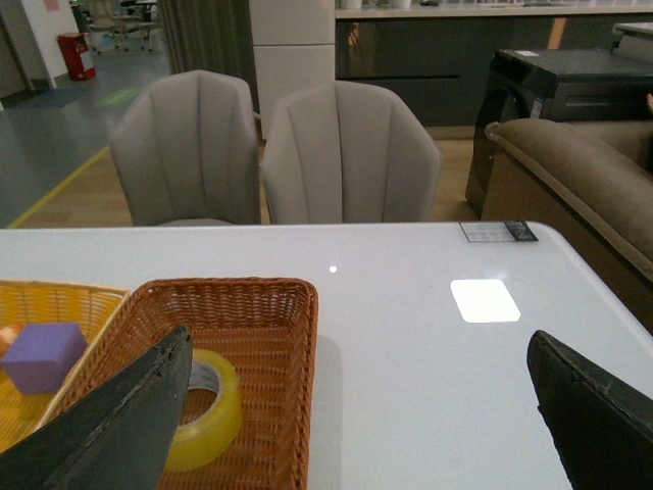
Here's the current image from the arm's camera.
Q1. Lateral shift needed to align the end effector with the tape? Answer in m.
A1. left: 0.12 m

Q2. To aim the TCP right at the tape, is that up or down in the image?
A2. down

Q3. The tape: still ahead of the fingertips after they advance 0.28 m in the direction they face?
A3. no

